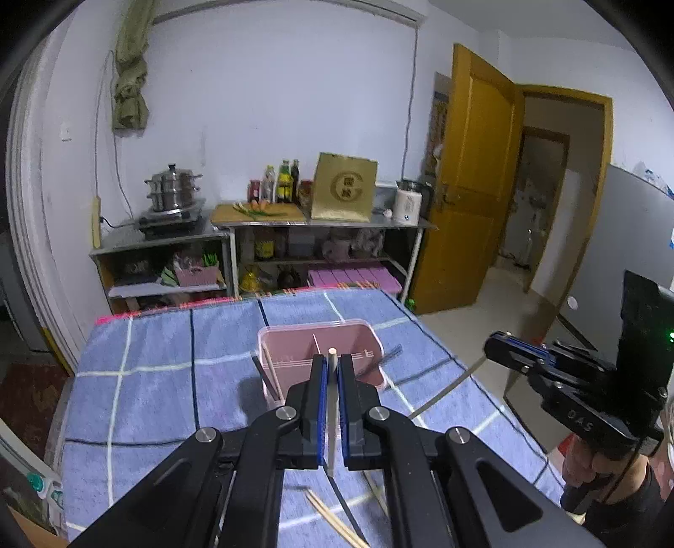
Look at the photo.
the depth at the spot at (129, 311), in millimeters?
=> 1158 mm
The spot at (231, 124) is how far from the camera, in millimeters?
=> 1156 mm
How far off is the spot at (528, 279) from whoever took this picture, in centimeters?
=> 265.5 cm
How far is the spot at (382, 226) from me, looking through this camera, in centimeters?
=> 126.8 cm
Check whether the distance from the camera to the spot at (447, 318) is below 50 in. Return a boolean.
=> false
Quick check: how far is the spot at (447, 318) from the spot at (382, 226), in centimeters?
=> 101.3 cm
